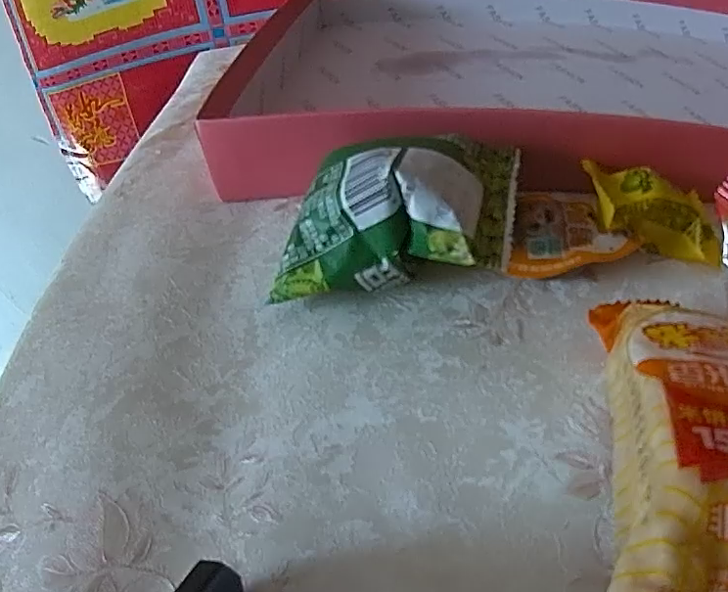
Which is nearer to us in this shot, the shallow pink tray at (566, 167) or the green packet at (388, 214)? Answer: The green packet
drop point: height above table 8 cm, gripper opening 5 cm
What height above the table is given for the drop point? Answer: The drop point's height above the table is given as 8 cm.
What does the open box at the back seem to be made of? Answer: Cardboard
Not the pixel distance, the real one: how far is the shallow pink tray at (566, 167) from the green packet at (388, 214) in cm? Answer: 6.6 cm
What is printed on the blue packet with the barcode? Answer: The packet with the barcode is green, not blue.
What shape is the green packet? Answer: It is a puffed-up pillow shape with a flat crimped end.
